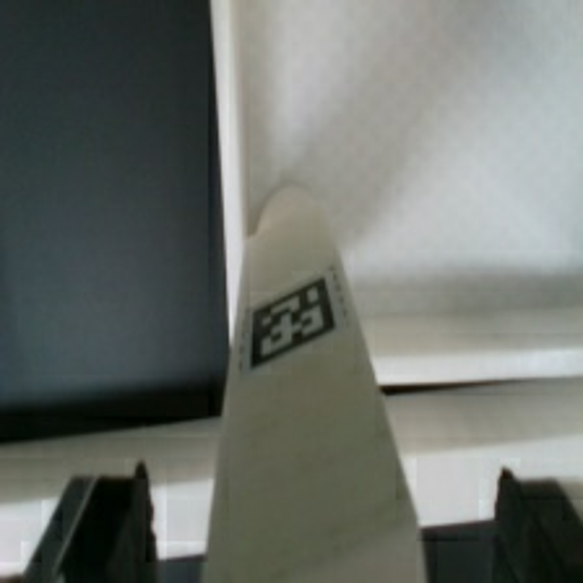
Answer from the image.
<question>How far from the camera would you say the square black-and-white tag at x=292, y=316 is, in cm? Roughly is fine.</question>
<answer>10cm</answer>
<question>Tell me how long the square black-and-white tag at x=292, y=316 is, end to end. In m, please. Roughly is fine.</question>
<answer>0.02m</answer>
